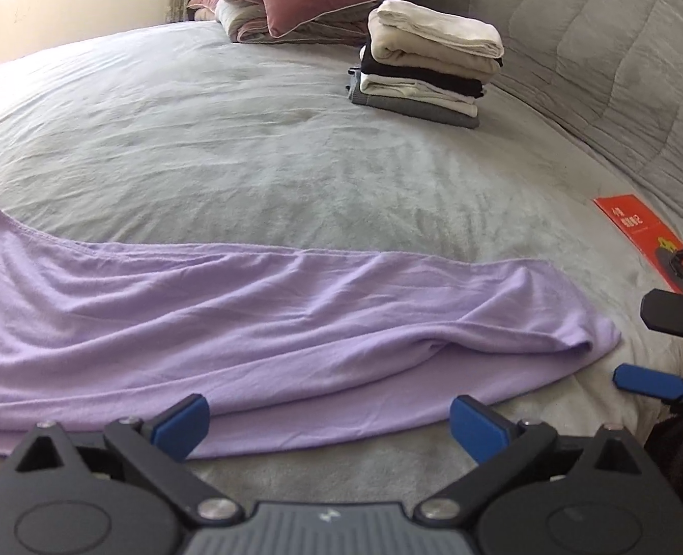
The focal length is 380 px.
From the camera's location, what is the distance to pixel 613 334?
0.756 feet

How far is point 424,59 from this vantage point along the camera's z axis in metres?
0.464

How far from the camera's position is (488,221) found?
319mm

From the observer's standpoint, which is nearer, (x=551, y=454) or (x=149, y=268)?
(x=551, y=454)

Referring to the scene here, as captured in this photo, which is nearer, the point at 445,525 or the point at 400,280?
the point at 445,525

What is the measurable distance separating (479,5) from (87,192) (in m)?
0.918

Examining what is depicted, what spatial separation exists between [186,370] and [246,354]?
0.100ft

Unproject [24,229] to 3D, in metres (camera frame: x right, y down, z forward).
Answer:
(-0.235, -0.042, 0.209)

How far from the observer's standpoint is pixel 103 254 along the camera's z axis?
0.209 meters

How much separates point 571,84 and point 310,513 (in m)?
0.847

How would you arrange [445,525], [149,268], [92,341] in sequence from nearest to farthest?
1. [445,525]
2. [92,341]
3. [149,268]

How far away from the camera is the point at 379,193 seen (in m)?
0.316

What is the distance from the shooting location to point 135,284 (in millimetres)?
194

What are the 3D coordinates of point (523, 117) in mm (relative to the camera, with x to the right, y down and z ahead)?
(344, -307, 618)

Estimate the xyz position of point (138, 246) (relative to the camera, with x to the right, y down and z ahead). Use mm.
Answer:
(-133, -23, 225)

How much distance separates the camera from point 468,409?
12.0 centimetres

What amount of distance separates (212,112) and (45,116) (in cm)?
27.2

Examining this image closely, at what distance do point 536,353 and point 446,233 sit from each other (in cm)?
12.1

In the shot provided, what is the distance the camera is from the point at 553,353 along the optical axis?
209 millimetres

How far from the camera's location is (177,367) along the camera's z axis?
16.6 centimetres

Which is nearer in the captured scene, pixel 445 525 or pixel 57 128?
pixel 445 525

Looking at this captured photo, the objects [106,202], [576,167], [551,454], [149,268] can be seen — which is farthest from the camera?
[576,167]

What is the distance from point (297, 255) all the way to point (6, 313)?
18.9 cm
